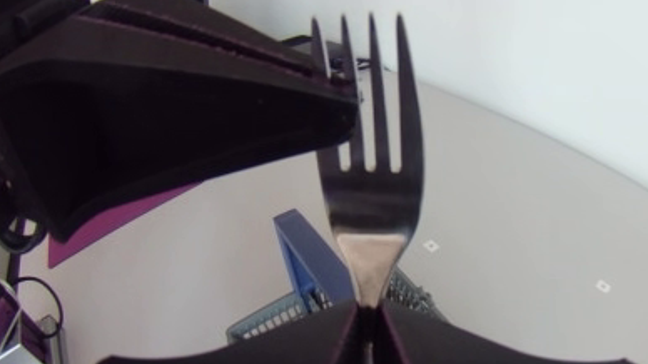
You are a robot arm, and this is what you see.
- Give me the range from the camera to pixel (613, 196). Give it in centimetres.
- Estimated at 48.3 cm.
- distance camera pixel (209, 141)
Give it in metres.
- Roughly 0.084 m.
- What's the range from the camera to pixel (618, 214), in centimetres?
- Depth: 45.0 cm.
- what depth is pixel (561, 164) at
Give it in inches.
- Roughly 22.3 in.
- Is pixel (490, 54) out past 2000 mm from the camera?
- No.
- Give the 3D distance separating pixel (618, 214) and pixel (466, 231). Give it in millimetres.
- roughly 257 mm
